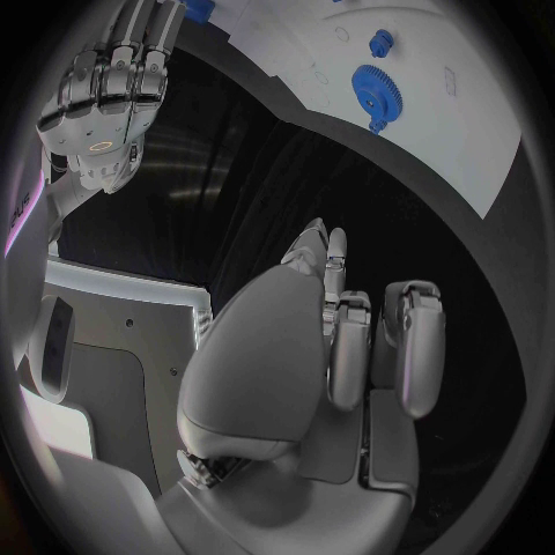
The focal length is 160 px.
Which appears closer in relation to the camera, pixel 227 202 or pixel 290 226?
pixel 290 226

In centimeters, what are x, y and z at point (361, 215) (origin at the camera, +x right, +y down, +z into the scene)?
(26.6, -16.5, 46.6)

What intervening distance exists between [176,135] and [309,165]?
750 millimetres

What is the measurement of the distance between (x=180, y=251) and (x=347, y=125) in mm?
1391

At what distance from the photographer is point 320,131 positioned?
0.346 m

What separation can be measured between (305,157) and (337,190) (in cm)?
22.6

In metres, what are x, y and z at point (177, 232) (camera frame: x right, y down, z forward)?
(-0.808, -0.288, 1.087)

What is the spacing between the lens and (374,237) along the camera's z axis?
436 millimetres

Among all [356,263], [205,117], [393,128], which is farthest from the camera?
[205,117]

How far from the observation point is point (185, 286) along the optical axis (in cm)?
143.6

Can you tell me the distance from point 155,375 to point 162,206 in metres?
1.037

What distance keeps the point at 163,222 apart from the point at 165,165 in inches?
14.63

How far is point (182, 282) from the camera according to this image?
1456 mm

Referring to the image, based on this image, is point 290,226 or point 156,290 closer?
point 290,226

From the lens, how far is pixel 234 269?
3.624 feet

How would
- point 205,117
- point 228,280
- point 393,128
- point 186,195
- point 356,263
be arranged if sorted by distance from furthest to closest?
point 228,280, point 186,195, point 205,117, point 356,263, point 393,128

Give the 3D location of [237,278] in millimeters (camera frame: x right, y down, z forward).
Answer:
(-286, -3, 1056)

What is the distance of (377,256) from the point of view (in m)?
0.429

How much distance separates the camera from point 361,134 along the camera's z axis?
0.767ft

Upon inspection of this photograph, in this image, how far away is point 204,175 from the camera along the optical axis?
881 millimetres

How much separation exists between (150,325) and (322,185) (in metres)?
1.508

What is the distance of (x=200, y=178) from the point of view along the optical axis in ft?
2.906

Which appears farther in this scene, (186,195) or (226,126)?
(186,195)
